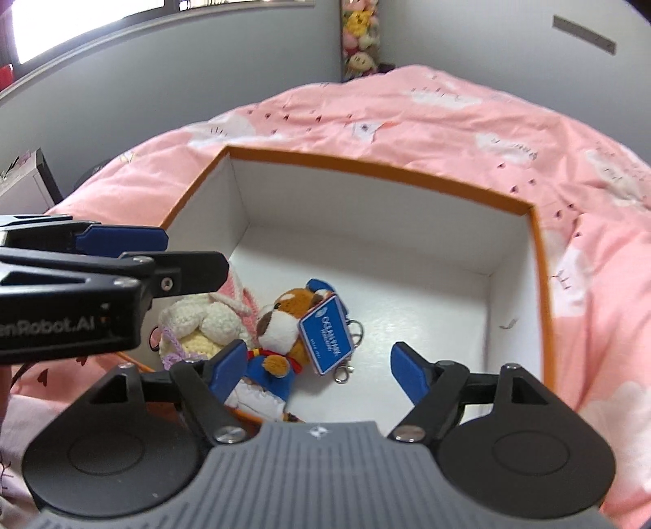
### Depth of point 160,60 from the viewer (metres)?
Estimated at 0.971 metres.

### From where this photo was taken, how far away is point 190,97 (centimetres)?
Approximately 120.0 centimetres.

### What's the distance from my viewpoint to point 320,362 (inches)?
That's 9.1 inches.

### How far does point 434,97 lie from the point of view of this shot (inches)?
Estimated at 26.5 inches.

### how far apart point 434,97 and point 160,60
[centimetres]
It's about 116.8 centimetres.

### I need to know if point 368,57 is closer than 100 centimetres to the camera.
No

